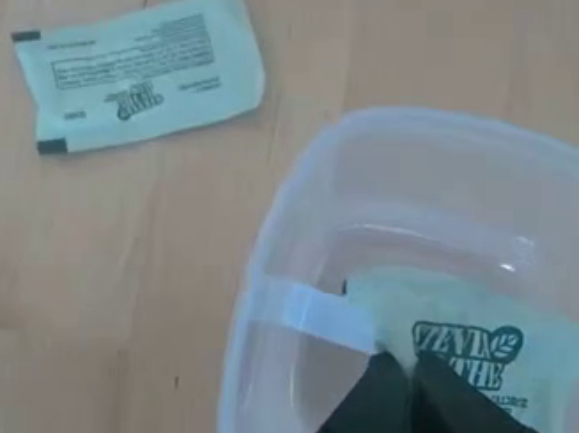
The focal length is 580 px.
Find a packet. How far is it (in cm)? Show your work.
Pixel: (140, 76)
Edge pixels: (32, 96), (257, 47)
Apparent size = √((257 − 32)² + (96 − 47)²) = 230 px
True size ≈ 6.1 cm
Depth = focal length × true size ÷ apparent size = 580 × 6.1 ÷ 230 = 15.4 cm
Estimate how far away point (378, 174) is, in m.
0.158
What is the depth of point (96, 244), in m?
0.150
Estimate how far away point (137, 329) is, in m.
0.149
